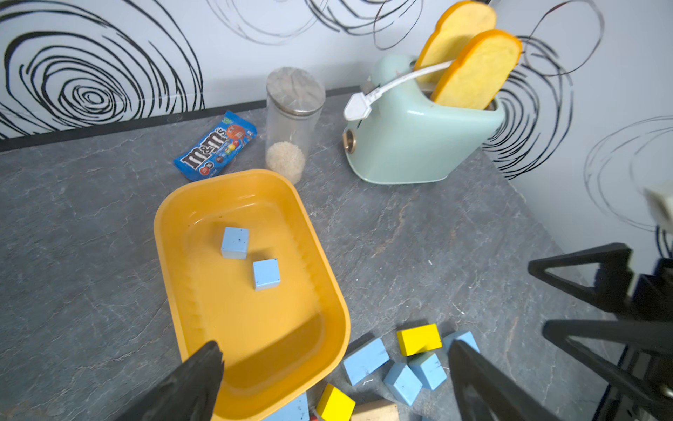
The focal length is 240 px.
Query: left/right + up/down from the gripper axis to the blue block @ (x=368, y=357)
Measure in meters.
Result: Right 0.044 m and down 0.207 m.
Query: Which is more near to the fingers, the blue candy packet @ (x=216, y=149) or the light-blue cube @ (x=424, y=364)?
Result: The light-blue cube.
Query: how far sideways is the blue cube @ (x=265, y=268) from the tool tip
Measure in meters.
Result: Left 0.087 m.
Query: Along the approach axis, how far is the blue block @ (x=368, y=357) ahead of the jaws (meters)?
Result: 0.131 m.
Query: how far do I still have to push forward to be even with the blue cube @ (x=265, y=268)
Measure in meters.
Result: 0.172 m.
